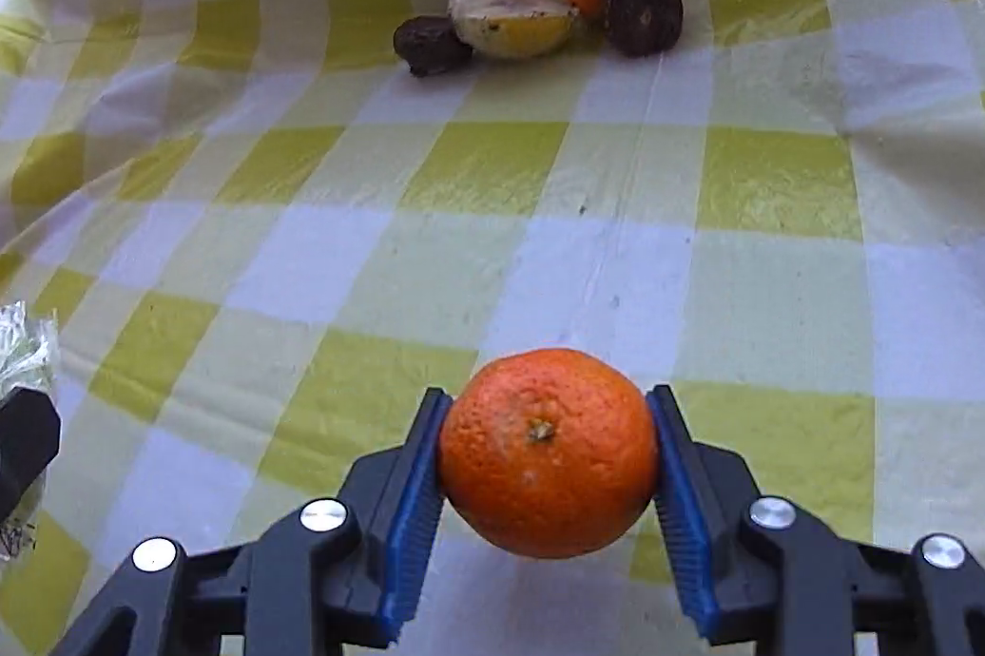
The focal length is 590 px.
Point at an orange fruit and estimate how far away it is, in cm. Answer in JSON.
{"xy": [545, 448], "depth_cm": 9.3}
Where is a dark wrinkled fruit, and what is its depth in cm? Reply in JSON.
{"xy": [640, 1], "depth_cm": 24.7}
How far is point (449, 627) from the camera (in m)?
0.118
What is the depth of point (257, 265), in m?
0.217
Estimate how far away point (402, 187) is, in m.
0.231
